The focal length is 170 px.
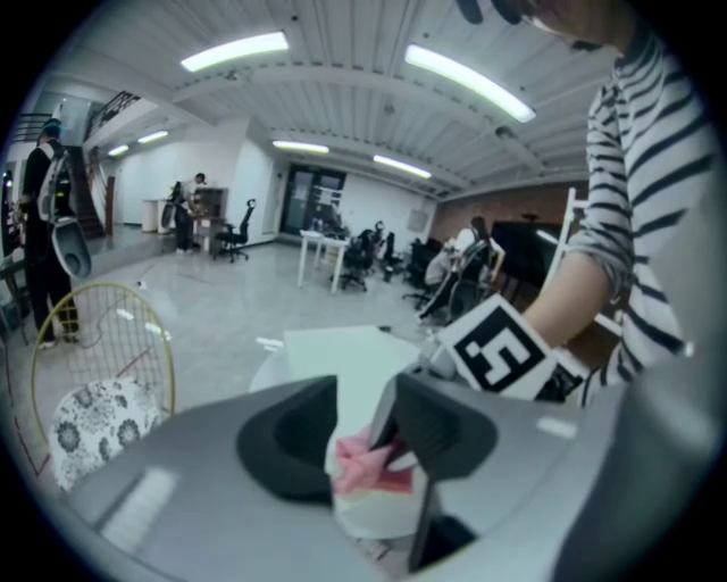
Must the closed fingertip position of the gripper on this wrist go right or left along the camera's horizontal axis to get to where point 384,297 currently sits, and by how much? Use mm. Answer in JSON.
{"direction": "right", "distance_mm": 314}

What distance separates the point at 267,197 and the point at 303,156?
1552mm

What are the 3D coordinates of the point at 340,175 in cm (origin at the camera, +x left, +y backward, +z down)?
(75.4, -461.7, -354.8)

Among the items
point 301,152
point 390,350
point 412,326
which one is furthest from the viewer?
point 301,152

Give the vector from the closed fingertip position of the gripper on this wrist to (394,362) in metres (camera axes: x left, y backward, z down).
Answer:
(-0.061, -0.271, 0.110)

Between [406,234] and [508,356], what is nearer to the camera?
[508,356]

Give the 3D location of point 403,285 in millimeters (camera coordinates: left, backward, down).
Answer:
(-877, -3824, -140)

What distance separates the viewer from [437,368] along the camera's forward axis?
0.444 ft

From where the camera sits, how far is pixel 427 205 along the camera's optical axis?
16.152 feet

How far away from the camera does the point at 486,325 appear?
0.115 metres

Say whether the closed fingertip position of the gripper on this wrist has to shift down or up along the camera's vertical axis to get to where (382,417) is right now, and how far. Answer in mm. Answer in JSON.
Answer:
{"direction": "down", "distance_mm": 87}

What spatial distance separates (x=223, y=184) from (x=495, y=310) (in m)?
4.195

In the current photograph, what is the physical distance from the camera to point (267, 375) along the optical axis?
0.953 ft

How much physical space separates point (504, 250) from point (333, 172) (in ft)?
16.324

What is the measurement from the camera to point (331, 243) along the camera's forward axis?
2.062 metres

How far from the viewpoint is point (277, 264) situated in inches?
118.60

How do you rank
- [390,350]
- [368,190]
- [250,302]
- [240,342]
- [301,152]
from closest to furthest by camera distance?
[390,350]
[240,342]
[250,302]
[301,152]
[368,190]

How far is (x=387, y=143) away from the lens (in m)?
2.891

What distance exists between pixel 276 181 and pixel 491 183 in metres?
5.287

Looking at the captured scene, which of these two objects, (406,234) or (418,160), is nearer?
(418,160)

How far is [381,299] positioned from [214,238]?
323.3 cm

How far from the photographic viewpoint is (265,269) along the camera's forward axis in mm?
2620

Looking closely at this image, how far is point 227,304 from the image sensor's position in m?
1.505

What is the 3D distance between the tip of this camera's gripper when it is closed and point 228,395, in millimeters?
1176

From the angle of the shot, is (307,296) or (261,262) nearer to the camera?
(307,296)

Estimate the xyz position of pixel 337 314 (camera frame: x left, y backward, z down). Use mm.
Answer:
(309, -1934, 255)

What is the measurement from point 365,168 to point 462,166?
8.499 ft
